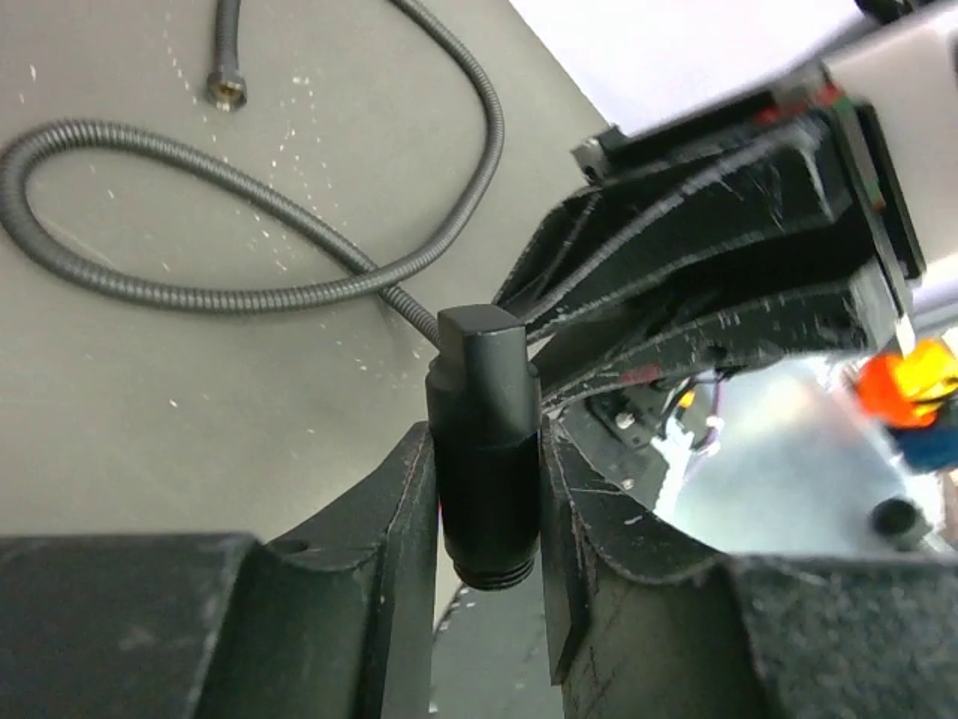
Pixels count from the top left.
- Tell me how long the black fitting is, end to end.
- around 6.8 cm
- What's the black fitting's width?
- around 2.3 cm
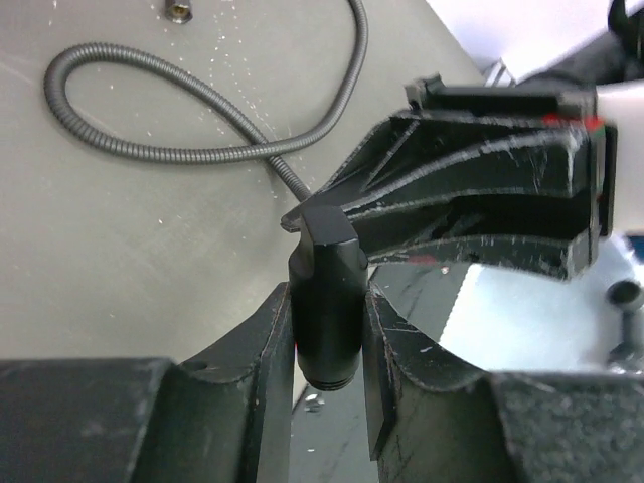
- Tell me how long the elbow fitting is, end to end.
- around 6.4 cm
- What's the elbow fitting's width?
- around 2.2 cm
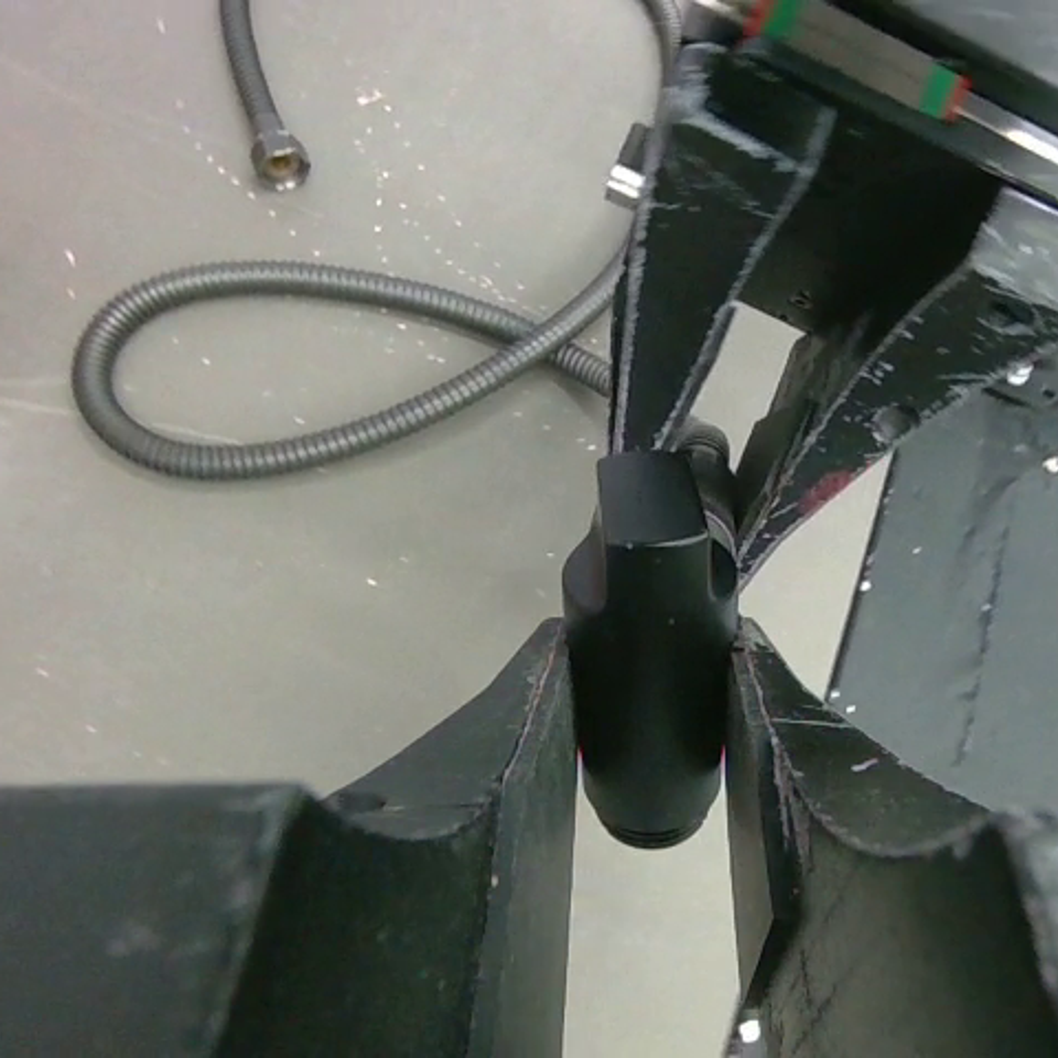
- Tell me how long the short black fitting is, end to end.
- around 6.2 cm
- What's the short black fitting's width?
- around 2.2 cm
